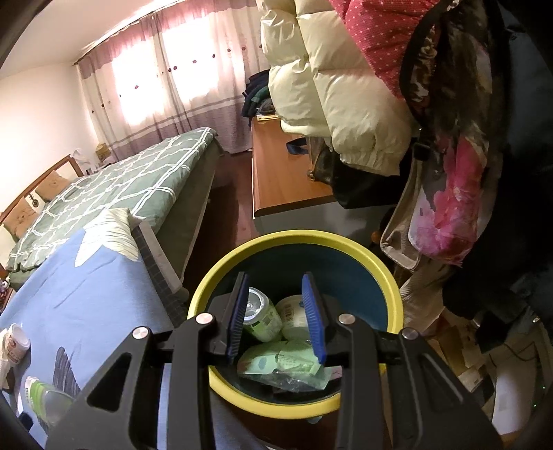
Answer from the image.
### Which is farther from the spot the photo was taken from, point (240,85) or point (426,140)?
point (240,85)

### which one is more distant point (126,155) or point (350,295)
point (126,155)

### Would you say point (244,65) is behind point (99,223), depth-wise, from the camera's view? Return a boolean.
true

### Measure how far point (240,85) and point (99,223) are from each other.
267.7 centimetres

